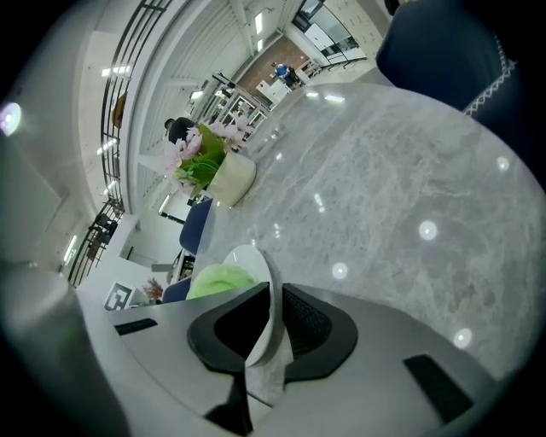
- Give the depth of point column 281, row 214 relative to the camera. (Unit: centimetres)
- Approximately 20.6 cm.
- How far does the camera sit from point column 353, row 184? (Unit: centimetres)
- Approximately 12.8 cm.
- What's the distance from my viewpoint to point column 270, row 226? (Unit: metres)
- Approximately 0.216 m.
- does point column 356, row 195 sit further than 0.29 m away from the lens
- No.
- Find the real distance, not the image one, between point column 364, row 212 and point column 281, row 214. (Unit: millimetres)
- Approximately 123 mm.
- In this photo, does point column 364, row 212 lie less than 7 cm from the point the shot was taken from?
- No.
